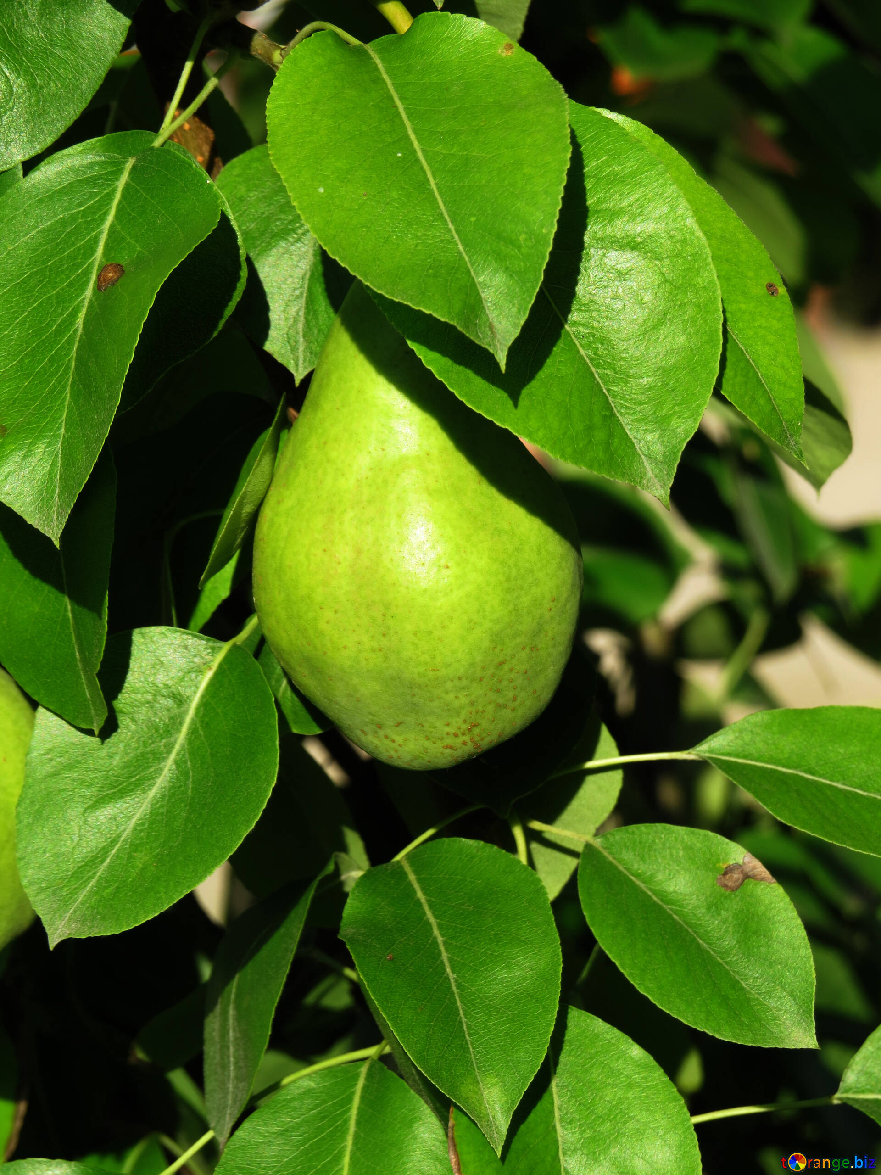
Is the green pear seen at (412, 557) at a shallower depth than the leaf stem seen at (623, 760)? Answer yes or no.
Yes.

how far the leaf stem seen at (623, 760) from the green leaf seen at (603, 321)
0.120 m.

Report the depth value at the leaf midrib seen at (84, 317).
0.328 m.

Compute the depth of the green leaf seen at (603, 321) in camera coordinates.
0.325 m.

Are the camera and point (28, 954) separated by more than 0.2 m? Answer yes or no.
Yes.

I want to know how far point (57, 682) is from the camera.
0.346 m.

